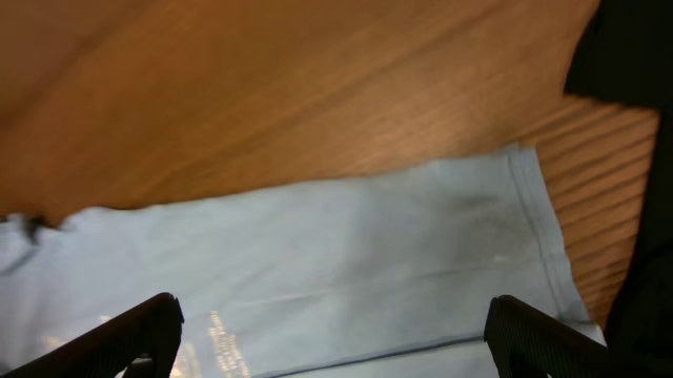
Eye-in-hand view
How far is the black garment @ 620,72 displaced vertically from the end effector's aim, in the end effector frame? Tell me briefly. Roughly 5.1 centimetres up.
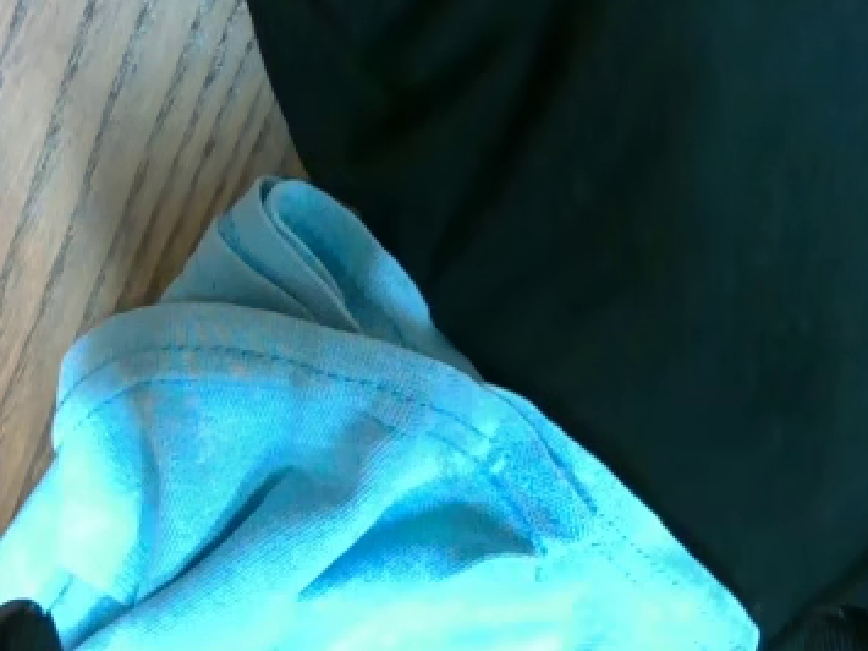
How far is the black garment @ 773,170 displaced vertically from the end effector's aim, in the end effector frame? Tell me briefly. Roughly 3.6 centimetres up.
